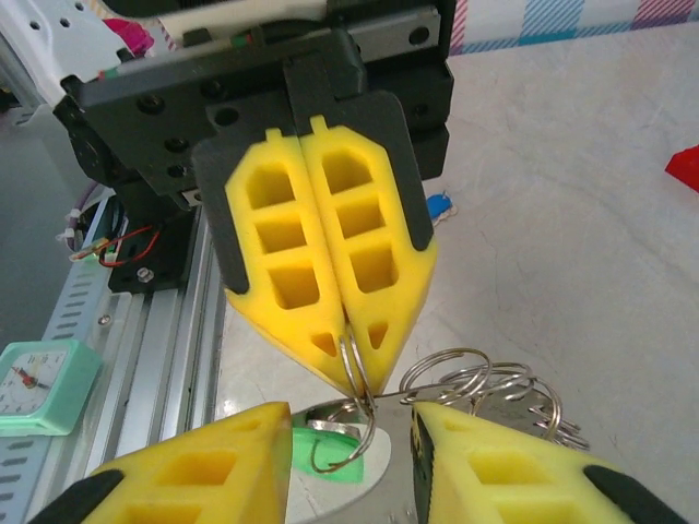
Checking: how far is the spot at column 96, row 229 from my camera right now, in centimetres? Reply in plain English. I'd say 44.1 centimeters.
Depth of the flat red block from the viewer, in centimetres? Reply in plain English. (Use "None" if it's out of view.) Its depth is about 39.1 centimeters.
